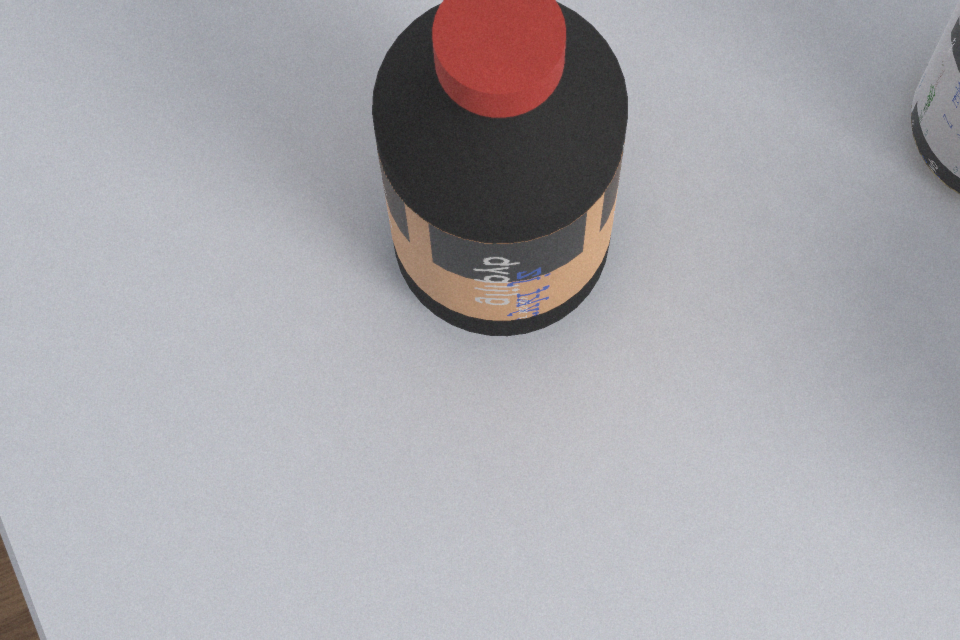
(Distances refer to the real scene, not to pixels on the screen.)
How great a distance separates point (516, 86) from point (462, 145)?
0.03 m

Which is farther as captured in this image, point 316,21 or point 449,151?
point 316,21

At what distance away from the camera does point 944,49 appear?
51.5cm

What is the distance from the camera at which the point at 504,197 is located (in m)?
0.45

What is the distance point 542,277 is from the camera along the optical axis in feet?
1.65

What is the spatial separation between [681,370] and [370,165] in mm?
109

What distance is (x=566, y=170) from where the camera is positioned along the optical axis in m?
0.46

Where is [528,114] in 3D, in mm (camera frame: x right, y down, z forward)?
(11, -47, 442)

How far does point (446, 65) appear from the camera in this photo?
42.8cm

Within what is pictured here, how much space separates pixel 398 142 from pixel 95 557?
15.4 cm

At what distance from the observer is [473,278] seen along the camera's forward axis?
0.50 m

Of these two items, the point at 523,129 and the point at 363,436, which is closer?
the point at 523,129

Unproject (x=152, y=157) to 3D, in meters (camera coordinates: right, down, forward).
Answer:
(-0.096, -0.048, 0.563)

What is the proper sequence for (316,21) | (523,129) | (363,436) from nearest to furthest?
(523,129)
(363,436)
(316,21)

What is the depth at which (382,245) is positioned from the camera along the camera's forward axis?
55.4cm

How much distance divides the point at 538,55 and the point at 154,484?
18.1 cm

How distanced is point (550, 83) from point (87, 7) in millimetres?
201

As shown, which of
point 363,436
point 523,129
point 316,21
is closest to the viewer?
point 523,129

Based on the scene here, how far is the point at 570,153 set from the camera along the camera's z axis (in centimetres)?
45.3

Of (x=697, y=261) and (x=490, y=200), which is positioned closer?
(x=490, y=200)

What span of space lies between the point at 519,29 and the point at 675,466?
154 millimetres

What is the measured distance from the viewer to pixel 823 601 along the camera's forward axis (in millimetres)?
521

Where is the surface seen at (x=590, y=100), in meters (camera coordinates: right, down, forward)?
(0.026, -0.052, 0.454)
